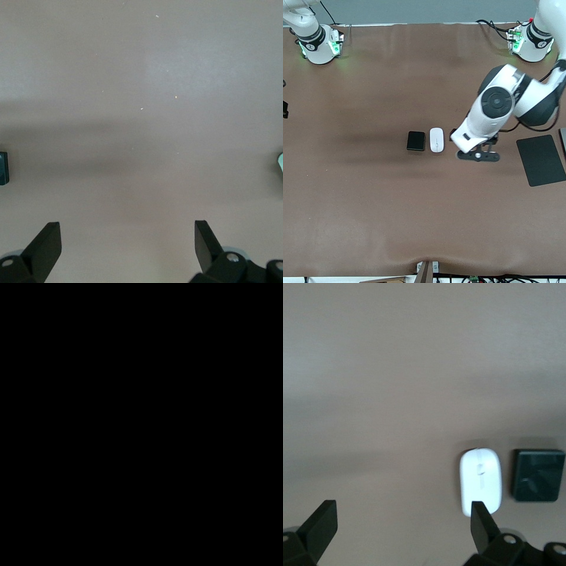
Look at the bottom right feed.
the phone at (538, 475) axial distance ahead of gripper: 182 mm
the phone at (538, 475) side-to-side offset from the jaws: Right by 195 mm
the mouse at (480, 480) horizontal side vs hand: Right
